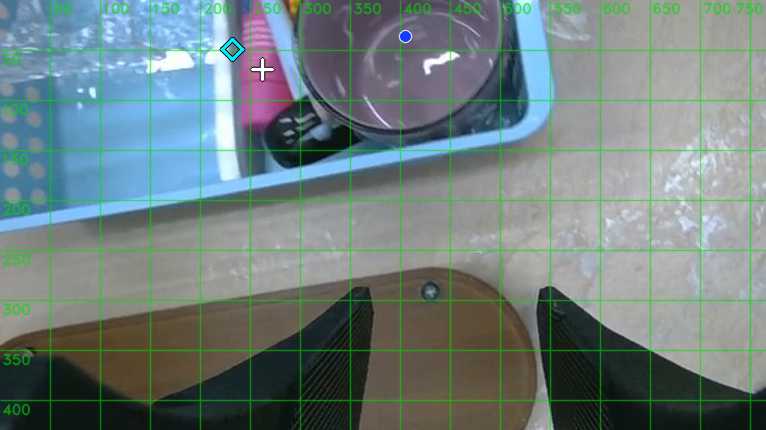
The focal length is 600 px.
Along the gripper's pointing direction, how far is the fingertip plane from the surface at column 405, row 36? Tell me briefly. The surface at column 405, row 36: 16.3 cm.
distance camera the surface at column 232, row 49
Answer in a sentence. I'd say 33.6 cm.
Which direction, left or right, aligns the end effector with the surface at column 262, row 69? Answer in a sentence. For the surface at column 262, row 69, it's left.
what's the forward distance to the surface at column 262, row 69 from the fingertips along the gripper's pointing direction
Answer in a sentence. It's 17.5 cm.
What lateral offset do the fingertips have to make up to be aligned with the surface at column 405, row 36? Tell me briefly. Should be 2.4 cm left.
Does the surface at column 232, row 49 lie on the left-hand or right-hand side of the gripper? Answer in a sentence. That's left.
